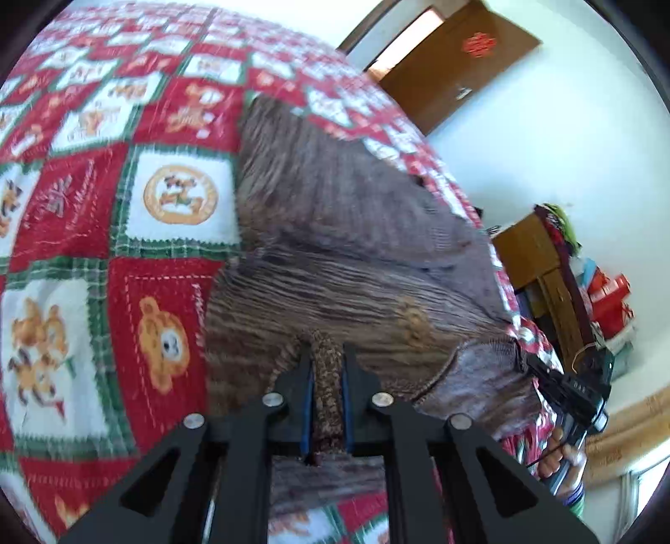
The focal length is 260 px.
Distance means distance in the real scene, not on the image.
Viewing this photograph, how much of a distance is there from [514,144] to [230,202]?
2197 millimetres

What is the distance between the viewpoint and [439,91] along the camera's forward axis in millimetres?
1668

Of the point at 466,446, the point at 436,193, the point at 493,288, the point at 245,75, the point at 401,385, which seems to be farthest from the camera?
the point at 436,193

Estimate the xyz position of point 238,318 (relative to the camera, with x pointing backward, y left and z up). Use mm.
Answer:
(-123, 45, -16)

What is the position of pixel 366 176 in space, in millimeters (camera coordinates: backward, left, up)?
(-261, -42, 119)

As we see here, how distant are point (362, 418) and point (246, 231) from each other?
0.379 feet

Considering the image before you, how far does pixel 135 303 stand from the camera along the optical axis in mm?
98

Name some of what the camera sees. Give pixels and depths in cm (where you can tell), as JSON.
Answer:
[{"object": "brown door", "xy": [457, 59]}, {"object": "brown knitted sweater", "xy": [348, 234], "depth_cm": 19.5}, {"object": "wooden cabinet", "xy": [540, 260], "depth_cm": 99.7}]

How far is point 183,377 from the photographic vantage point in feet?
0.323

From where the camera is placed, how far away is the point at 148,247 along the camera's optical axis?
11.2 cm

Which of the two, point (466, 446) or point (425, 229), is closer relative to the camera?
point (466, 446)

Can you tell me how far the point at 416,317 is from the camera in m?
0.212

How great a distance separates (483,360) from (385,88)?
291.4cm

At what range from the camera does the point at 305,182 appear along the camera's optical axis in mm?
190

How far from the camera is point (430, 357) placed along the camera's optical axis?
201 millimetres

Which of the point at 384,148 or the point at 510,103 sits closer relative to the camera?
the point at 384,148

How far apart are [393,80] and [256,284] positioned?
294.4 centimetres

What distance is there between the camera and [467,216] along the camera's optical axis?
0.469 meters
